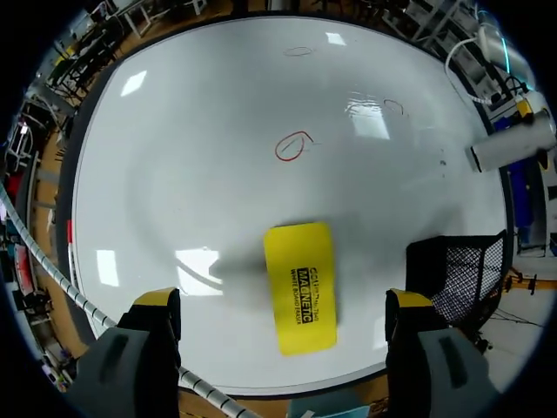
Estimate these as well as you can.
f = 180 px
What's the straight distance from the spot at pixel [274, 348] over to the eraser at [304, 288], in centimetres? Return JSON. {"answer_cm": 8}
What's the camera depth reading for the spot at pixel [274, 348], in centimetres? Return JSON. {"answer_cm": 14}
Of the two, the spot at pixel [341, 334] and the eraser at [304, 288], which one is farther back? Return JSON. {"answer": "spot at pixel [341, 334]"}
Estimate how far from the lens the spot at pixel [189, 124] is. Report lengths in centimetres. Return JSON. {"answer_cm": 16}
